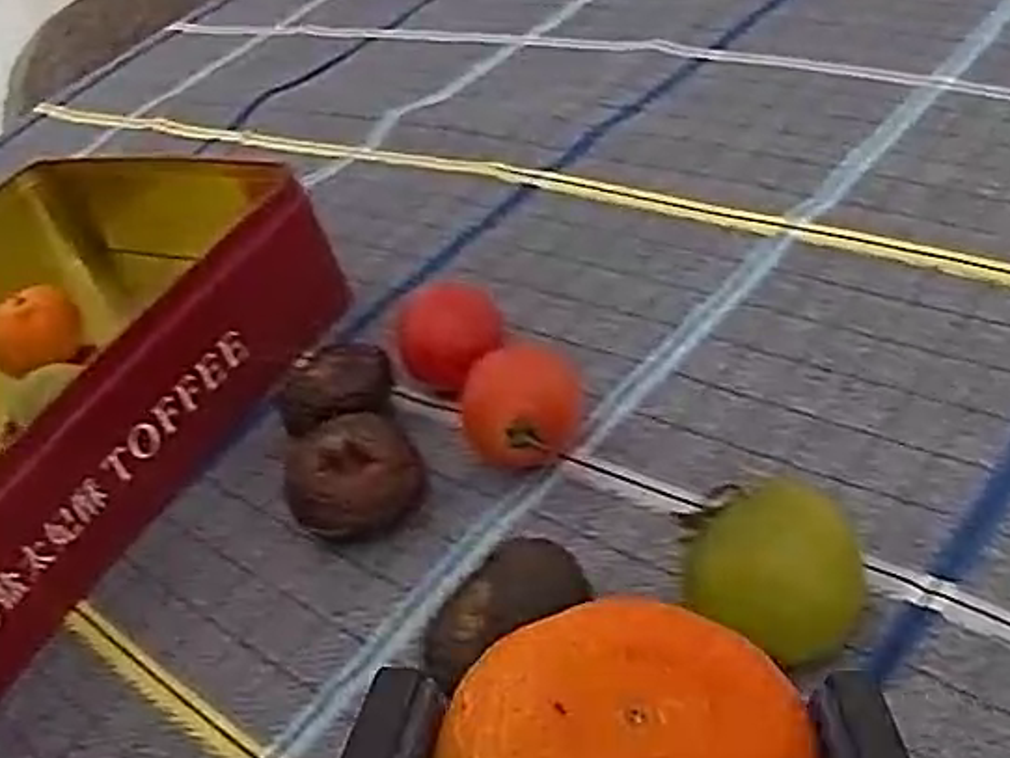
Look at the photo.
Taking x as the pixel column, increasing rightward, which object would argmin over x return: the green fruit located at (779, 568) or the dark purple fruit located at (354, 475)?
the dark purple fruit

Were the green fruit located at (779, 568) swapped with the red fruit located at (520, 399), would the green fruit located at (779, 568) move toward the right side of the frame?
no

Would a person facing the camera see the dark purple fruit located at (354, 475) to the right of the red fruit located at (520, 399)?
yes

